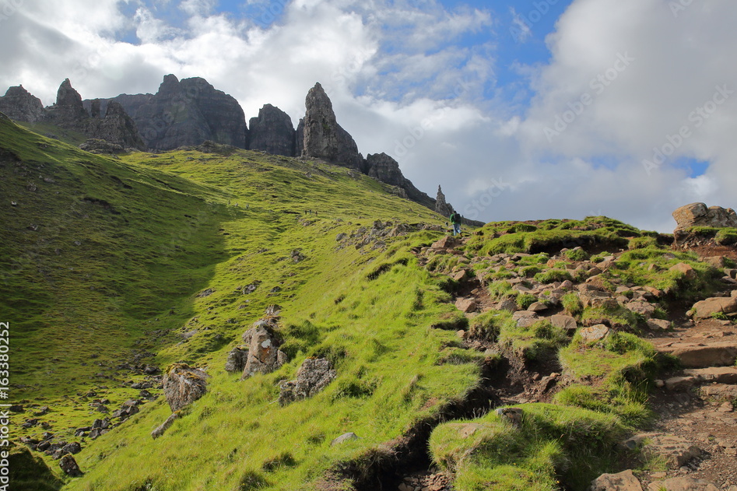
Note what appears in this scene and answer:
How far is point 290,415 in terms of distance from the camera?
41.4 feet

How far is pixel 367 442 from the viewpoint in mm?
9676

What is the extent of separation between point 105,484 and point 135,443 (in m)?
3.69

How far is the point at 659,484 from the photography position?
21.8 feet

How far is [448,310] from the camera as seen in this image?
1672 cm

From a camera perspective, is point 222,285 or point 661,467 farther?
point 222,285

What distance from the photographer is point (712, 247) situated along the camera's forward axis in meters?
18.8

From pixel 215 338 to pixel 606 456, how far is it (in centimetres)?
3883

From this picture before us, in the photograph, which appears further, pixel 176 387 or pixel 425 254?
pixel 425 254

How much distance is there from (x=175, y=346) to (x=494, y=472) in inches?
1595

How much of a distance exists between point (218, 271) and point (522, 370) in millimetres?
65025

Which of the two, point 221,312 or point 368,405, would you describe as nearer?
point 368,405

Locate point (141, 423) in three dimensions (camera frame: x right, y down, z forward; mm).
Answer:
(-12381, 9741, 21241)

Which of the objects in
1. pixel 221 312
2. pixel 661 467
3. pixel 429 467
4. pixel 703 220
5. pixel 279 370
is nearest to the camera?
pixel 661 467

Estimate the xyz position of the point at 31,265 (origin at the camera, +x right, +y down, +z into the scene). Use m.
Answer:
(-45.76, 2.81, 53.21)

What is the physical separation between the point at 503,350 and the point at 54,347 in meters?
43.3

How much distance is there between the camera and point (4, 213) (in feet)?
209

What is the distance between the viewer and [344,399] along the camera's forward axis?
40.7 feet

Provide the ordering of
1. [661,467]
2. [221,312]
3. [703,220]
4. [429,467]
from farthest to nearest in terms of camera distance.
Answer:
1. [221,312]
2. [703,220]
3. [429,467]
4. [661,467]

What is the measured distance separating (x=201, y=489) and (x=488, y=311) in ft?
36.3

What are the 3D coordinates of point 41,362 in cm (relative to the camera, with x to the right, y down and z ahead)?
(-2885, 1042, 3456)

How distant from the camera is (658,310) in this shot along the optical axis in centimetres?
1261

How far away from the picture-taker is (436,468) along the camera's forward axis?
864 centimetres
